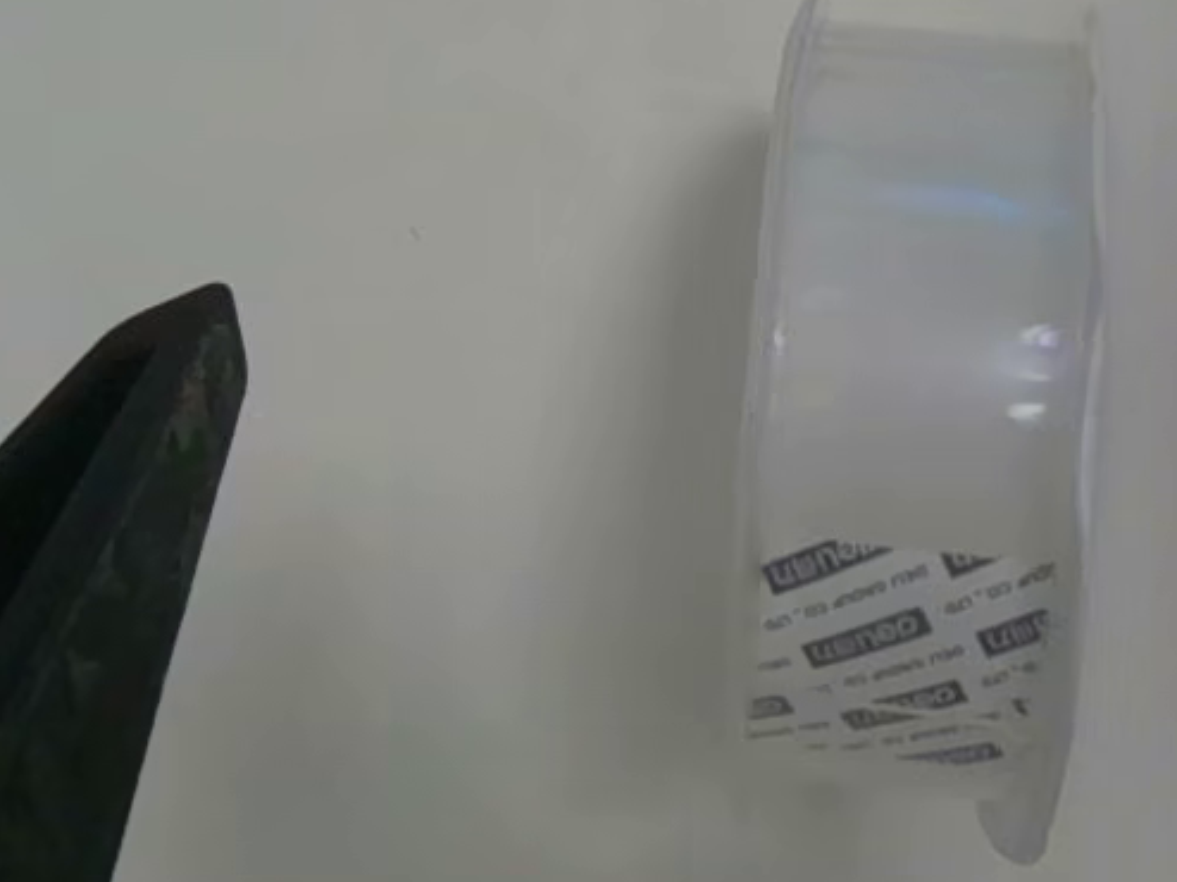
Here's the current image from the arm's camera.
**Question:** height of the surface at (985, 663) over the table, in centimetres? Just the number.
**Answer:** 10.3

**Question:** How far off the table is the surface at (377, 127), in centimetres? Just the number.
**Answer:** 0.0

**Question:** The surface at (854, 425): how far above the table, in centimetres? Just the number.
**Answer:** 10.6

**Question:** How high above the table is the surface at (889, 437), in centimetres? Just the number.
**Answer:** 10.6

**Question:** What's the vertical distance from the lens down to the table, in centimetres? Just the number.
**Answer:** 25.8

